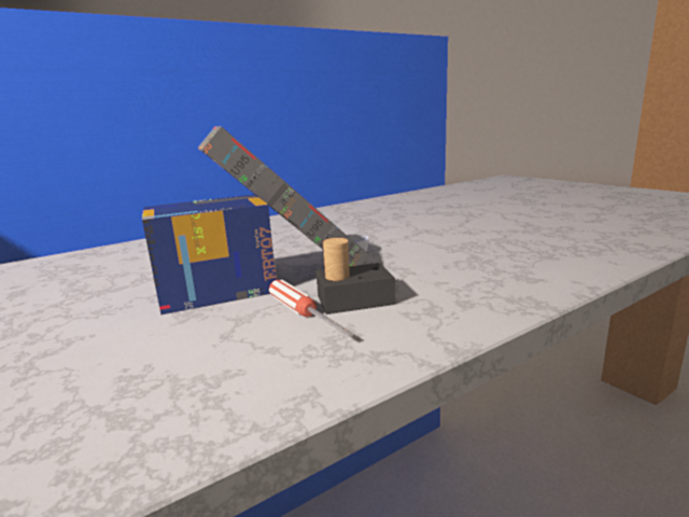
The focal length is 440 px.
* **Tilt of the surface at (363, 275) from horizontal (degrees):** 0
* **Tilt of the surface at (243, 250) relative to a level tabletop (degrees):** 90
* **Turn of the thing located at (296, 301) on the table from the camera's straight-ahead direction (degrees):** 34
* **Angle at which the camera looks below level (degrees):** 18
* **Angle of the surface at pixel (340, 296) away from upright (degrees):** 0
